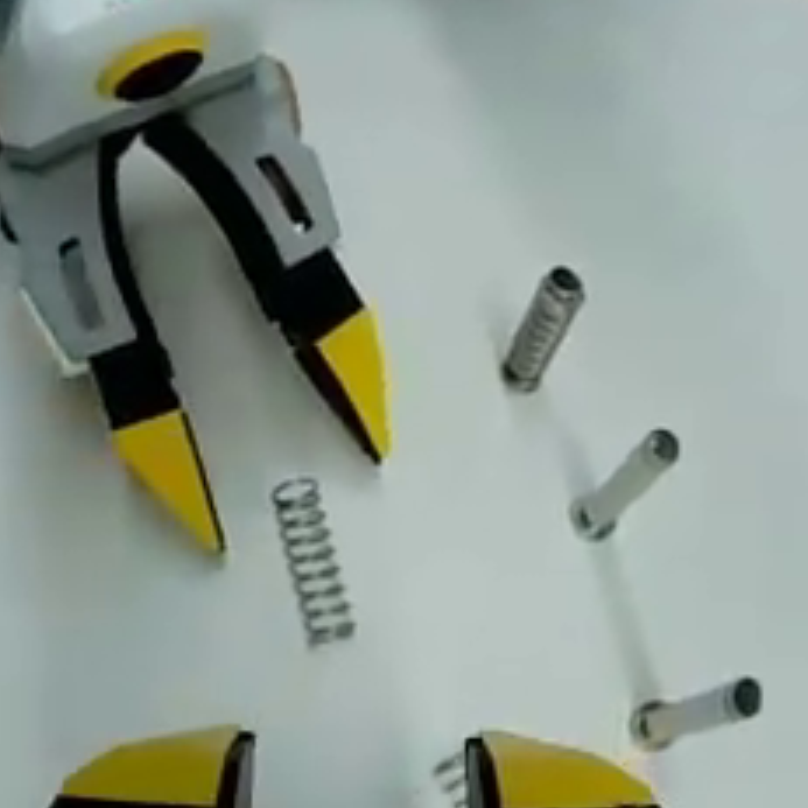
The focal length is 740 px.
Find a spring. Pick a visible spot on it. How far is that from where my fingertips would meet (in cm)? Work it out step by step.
Where the fingertips would meet: at (364, 757), depth ≈ 12.5 cm
Spring: at (309, 557), depth ≈ 23.7 cm
Forward = object depth - fingertip depth = 23.7 - 12.5 = 11.2 cm
Right of the fingertips ≈ -1.5 cm
Down from the fingertips ≈ -1.7 cm
Straight-line distance = sqrt(forward^2 + right^2 + down^2) = sqrt(11.2^2 + (-1.5)^2 + (-1.7)^2) = 11.4 cm
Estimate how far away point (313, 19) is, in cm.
39.7
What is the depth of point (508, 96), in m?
0.372
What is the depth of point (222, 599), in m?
0.229
